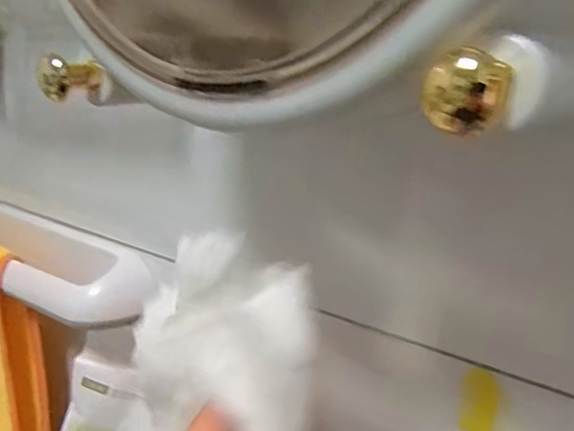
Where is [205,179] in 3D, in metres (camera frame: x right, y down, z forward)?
(-0.054, -0.024, 0.385)

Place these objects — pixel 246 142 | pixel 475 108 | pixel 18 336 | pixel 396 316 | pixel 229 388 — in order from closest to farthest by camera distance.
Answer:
pixel 475 108, pixel 229 388, pixel 396 316, pixel 246 142, pixel 18 336

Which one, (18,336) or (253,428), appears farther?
(18,336)

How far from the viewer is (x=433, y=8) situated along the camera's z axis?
0.427 feet

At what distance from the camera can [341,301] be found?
1.086ft

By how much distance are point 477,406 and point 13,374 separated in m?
0.41

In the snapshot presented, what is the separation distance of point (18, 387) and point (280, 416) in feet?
1.37

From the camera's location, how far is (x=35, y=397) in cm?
54.2

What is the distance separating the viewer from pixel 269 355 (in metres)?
0.20

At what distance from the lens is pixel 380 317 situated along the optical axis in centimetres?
32.6

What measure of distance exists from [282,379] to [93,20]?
141mm

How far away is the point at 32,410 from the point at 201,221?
0.29 m

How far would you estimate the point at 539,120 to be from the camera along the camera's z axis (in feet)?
0.77

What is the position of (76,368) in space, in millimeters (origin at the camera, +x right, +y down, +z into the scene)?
(-177, 128, 488)

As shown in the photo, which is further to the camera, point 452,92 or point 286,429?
point 286,429

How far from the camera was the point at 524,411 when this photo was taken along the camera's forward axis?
288mm

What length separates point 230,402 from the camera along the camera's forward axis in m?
0.19

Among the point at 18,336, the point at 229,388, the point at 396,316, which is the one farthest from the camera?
the point at 18,336

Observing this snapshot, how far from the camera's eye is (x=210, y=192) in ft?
1.27

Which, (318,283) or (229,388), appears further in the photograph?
(318,283)

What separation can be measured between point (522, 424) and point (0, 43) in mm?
494

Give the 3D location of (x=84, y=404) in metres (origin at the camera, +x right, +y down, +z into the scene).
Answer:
(-0.172, 0.161, 0.494)
